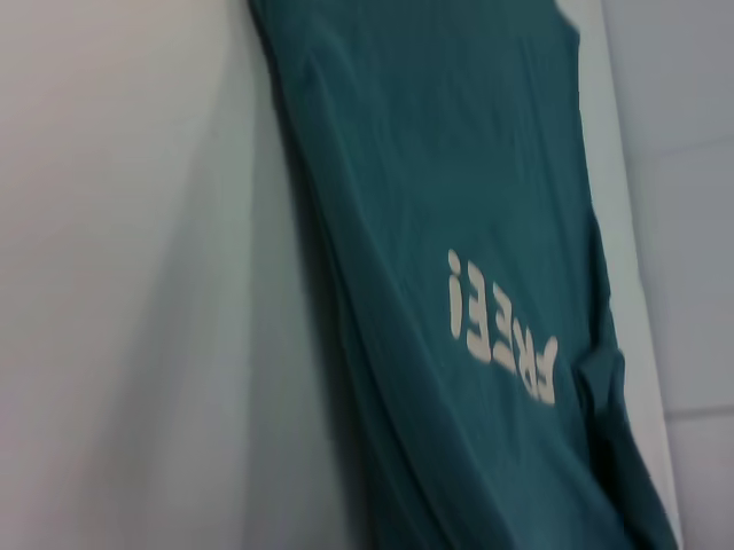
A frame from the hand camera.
What's the depth of the shirt near <459, 172> in this frame? A rough figure will do. Write numbers in words. -> Four hundred twenty millimetres.
The shirt near <459, 172> is how far from the spot at pixel <138, 144>? A rough figure will do. Write numbers in words. -> Two hundred fifty-two millimetres.
Which is farther away in this picture, the spot at pixel <198, 304> or the spot at pixel <462, 187>? -> The spot at pixel <462, 187>.
Find the depth of the spot at pixel <205, 89>. A rough figure will do. Write numbers in words. -> Two hundred thirty-three millimetres.
